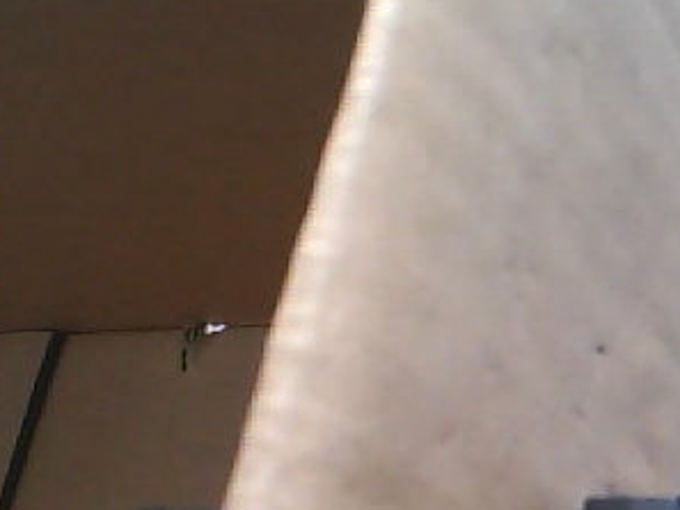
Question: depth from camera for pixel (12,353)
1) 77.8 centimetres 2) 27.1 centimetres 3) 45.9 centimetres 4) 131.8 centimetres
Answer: 3

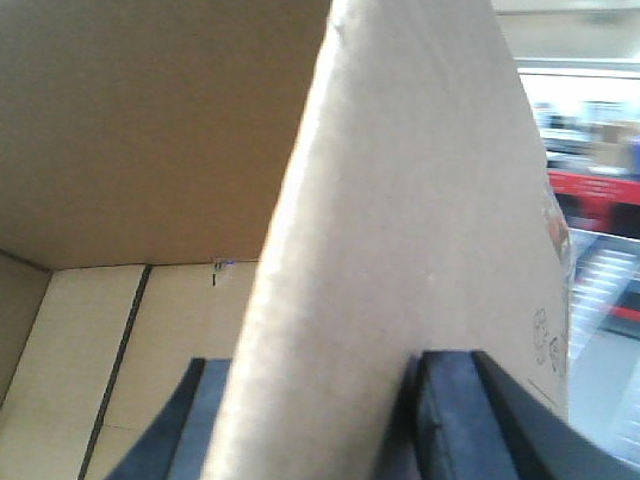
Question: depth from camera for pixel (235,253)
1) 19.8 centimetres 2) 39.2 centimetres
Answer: 2

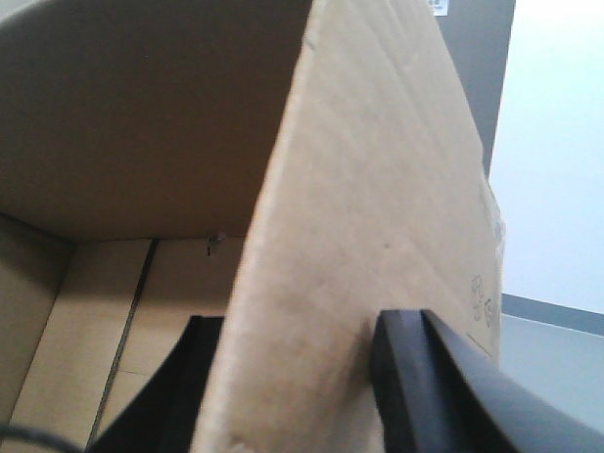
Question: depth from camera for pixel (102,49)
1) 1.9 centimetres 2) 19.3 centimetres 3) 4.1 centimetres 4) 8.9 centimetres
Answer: 2

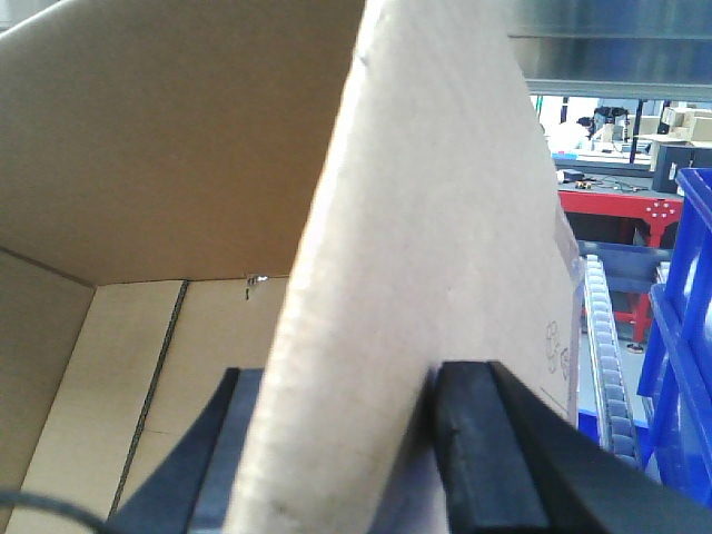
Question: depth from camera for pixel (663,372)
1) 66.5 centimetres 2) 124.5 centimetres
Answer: 1

